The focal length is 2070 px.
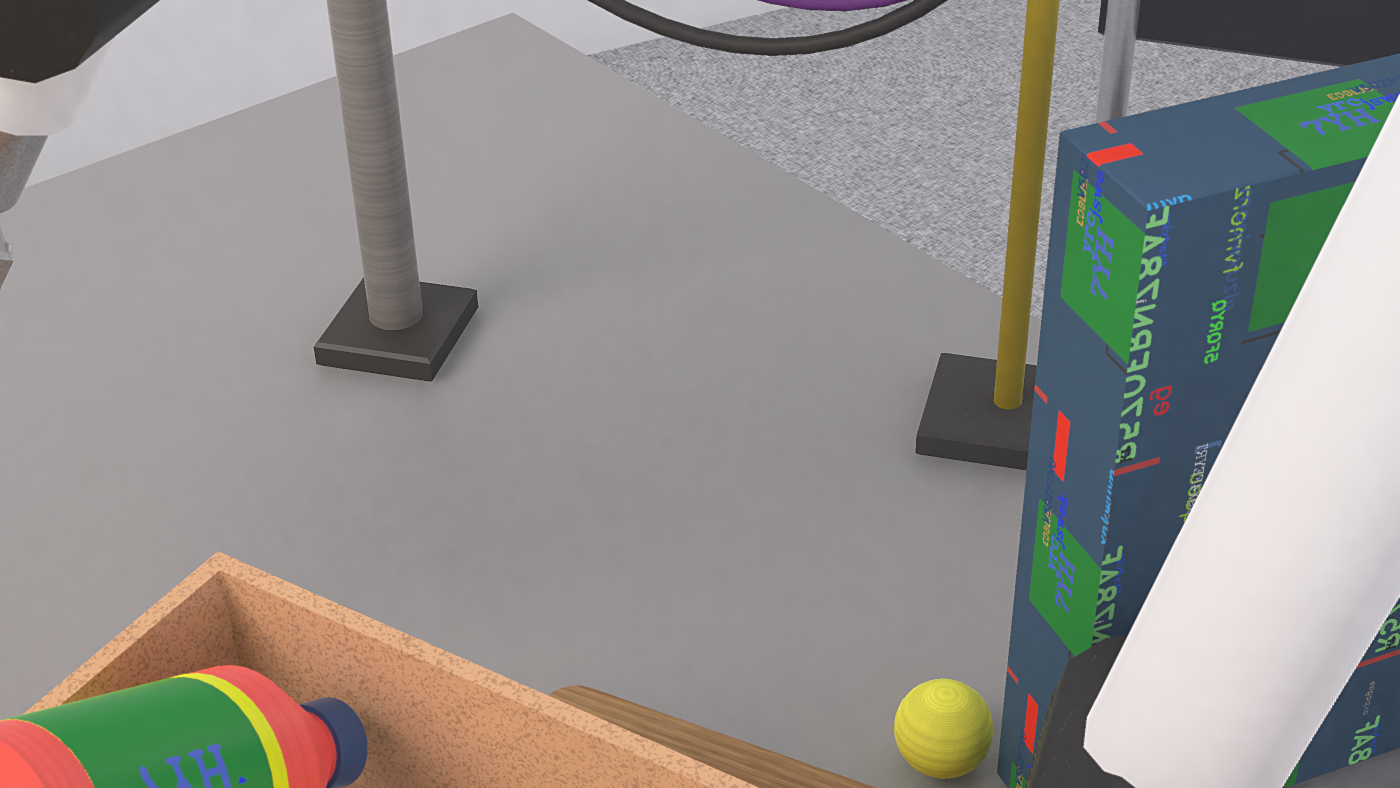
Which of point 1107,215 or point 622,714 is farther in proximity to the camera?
point 622,714

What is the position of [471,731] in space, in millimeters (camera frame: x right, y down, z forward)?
(-73, 108, 661)

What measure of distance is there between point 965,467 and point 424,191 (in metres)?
0.40

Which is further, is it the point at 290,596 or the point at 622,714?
the point at 622,714

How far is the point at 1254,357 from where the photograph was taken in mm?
680

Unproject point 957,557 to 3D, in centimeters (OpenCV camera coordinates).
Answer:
(11.8, 7.5, 95.1)

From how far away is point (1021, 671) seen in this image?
792mm

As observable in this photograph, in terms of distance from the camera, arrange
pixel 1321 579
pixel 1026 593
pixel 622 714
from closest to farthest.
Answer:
pixel 1321 579 < pixel 1026 593 < pixel 622 714

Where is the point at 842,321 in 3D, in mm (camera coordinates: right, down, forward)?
(76, -39, 1106)

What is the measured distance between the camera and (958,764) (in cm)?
82.1

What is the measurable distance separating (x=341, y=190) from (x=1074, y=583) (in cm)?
63.0

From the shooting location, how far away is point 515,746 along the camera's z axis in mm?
652

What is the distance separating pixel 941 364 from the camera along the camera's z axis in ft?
3.44

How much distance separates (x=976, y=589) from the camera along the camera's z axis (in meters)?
0.93

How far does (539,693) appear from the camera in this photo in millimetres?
642

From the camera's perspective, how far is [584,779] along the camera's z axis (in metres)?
0.64

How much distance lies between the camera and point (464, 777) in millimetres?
678

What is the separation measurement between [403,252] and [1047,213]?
78.08 inches

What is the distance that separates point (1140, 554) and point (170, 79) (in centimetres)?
255.3

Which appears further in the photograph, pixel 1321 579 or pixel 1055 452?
pixel 1055 452

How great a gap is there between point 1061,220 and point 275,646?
0.30 meters

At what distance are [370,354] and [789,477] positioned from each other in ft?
0.76

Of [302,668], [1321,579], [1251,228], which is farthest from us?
[302,668]
